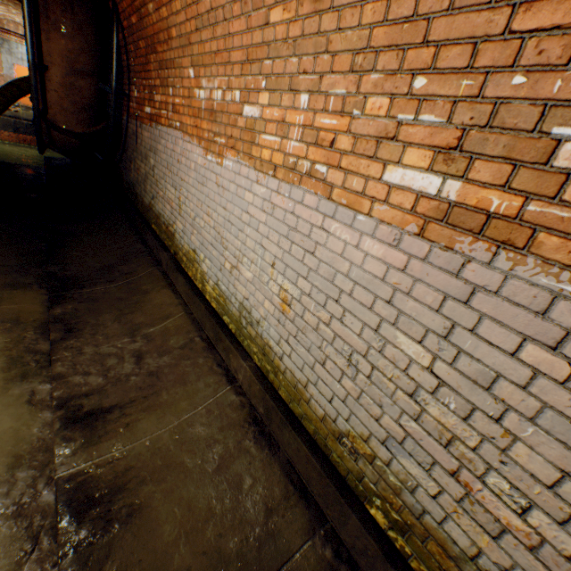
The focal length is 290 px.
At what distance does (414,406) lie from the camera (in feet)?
4.71

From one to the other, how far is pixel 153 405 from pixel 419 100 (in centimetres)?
289

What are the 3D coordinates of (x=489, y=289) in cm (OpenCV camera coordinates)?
(81, 2, 114)

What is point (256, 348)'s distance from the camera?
8.50 ft

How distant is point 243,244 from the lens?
264 cm

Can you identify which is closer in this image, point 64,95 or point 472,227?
point 472,227

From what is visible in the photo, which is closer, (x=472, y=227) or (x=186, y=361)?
(x=472, y=227)

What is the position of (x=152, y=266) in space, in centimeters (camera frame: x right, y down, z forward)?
(-201, -29, 431)

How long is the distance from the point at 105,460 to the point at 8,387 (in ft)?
4.26

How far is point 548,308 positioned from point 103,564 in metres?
2.57

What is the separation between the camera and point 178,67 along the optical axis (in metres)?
3.36

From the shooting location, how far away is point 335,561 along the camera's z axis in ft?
5.41

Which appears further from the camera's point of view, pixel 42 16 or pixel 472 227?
pixel 42 16

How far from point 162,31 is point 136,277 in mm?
3119

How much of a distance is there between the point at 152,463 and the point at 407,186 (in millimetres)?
2520

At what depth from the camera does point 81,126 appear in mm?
5270

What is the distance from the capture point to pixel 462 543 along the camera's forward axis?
4.27 ft

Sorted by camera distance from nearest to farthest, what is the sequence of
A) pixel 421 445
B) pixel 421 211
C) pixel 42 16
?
pixel 421 211
pixel 421 445
pixel 42 16

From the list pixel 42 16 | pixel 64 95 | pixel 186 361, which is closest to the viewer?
pixel 186 361

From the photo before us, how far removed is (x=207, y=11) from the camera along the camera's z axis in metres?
2.52

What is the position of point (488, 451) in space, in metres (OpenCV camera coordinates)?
(0.85, 0.69, 1.19)

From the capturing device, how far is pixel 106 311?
3.55m

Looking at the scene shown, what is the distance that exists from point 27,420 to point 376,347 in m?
2.85
